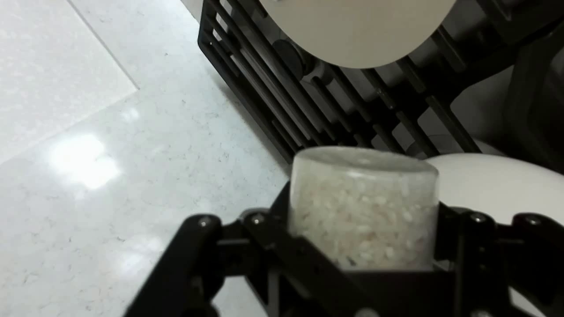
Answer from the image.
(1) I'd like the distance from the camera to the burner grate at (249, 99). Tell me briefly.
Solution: Approximately 491 mm.
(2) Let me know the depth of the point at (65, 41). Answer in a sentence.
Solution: Its depth is about 512 mm.
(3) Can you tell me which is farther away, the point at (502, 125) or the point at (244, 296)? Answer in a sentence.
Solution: The point at (244, 296) is the more distant one.
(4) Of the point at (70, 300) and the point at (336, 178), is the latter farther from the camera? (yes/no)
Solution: no
